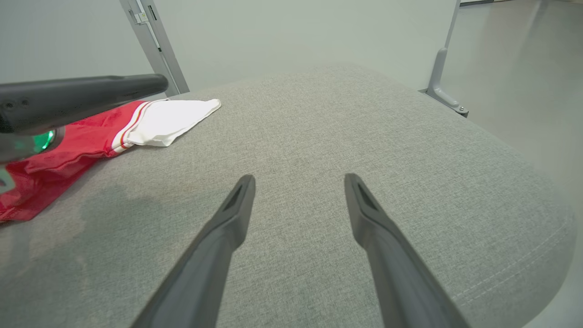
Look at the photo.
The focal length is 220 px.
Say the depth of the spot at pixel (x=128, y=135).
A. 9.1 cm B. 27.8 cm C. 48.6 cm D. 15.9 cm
B
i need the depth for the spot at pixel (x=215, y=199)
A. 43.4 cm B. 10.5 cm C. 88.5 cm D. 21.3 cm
D
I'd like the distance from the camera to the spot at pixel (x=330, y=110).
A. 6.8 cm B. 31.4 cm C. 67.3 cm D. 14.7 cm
B
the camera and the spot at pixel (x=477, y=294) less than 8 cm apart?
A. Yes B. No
B
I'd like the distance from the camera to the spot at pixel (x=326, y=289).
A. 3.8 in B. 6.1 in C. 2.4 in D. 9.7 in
B
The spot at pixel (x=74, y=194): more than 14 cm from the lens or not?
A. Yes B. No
A
